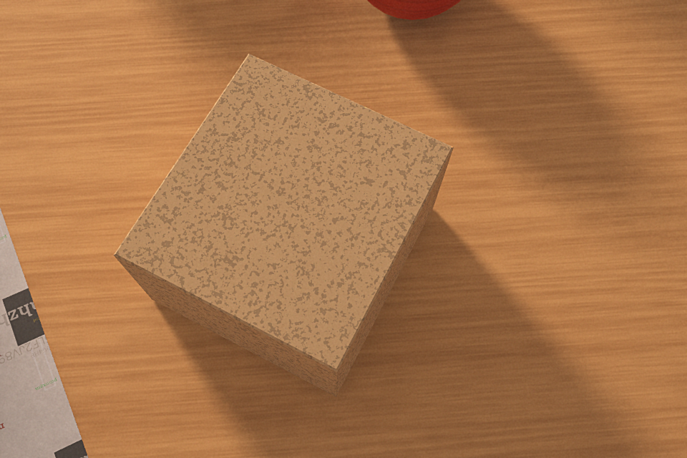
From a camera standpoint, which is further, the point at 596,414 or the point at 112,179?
the point at 112,179

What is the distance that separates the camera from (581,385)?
0.34m

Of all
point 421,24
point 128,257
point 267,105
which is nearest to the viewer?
point 128,257

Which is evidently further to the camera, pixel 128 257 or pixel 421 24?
pixel 421 24

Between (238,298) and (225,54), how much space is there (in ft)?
0.57

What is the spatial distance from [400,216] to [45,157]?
19.9cm

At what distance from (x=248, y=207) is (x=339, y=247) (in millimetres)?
41

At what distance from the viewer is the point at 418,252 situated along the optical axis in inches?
14.21

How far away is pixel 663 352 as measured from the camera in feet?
1.13

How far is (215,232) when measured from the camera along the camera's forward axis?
0.29m

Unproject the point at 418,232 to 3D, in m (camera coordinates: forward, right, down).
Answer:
(0.351, 0.037, 0.002)

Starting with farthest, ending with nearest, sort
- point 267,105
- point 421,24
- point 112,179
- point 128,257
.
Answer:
point 421,24, point 112,179, point 267,105, point 128,257

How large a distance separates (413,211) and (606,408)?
13.6cm

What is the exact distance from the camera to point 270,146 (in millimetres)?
305

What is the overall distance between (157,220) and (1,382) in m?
0.12

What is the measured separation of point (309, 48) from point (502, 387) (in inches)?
8.23

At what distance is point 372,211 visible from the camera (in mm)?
295

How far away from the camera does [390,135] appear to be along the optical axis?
308mm

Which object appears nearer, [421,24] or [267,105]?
[267,105]

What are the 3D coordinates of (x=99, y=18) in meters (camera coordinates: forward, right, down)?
(0.408, -0.138, -0.119)

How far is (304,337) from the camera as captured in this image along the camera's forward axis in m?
0.28

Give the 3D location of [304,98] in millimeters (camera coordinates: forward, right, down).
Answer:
(314, -17, -57)

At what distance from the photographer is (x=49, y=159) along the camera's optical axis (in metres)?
0.38
